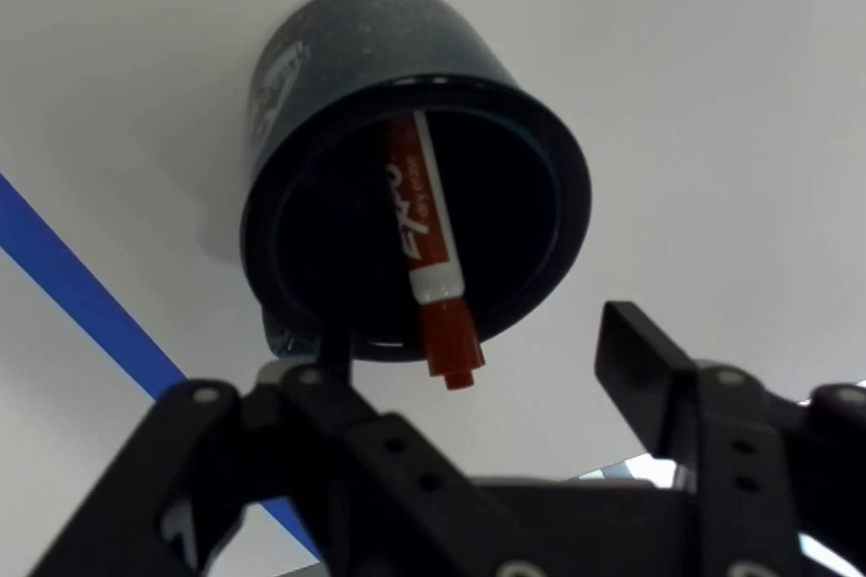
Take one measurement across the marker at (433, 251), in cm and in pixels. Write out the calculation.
True size ~ 1.5 cm
Edge pixels: (407, 258), (454, 246)
Size in the image = sqrt((454 - 407)**2 + (258 - 246)**2) = 49 px
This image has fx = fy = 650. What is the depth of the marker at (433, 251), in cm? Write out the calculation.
Distance = focal length * true size / size in the image = 650 * 1.5 / 49 = 19.9 cm
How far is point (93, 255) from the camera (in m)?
0.28
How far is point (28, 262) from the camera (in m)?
0.28
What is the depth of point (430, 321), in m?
0.20
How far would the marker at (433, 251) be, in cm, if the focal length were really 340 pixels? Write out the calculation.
Distance = focal length * true size / size in the image = 340 * 1.5 / 49 = 10.4 cm
